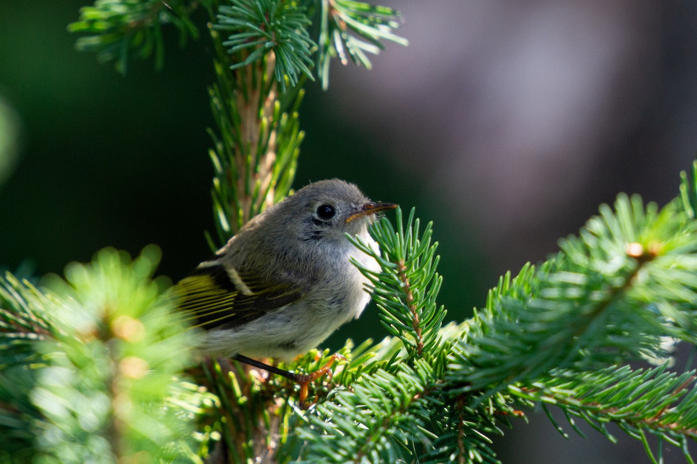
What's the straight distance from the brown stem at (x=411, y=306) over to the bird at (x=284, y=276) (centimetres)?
9.8 centimetres
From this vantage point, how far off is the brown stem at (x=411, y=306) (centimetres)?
20.0 centimetres
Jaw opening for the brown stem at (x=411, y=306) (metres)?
0.002 metres
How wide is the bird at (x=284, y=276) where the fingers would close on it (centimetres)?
4.6 centimetres
